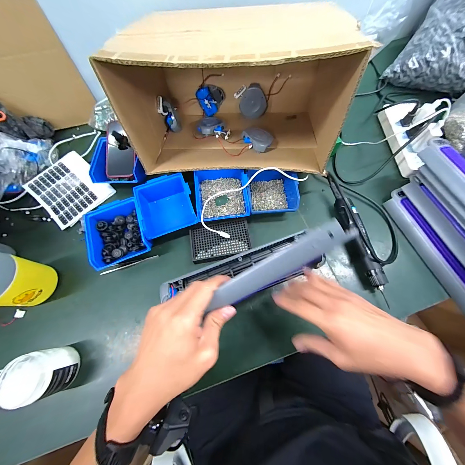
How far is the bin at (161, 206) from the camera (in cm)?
47.4
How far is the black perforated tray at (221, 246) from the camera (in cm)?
45.6
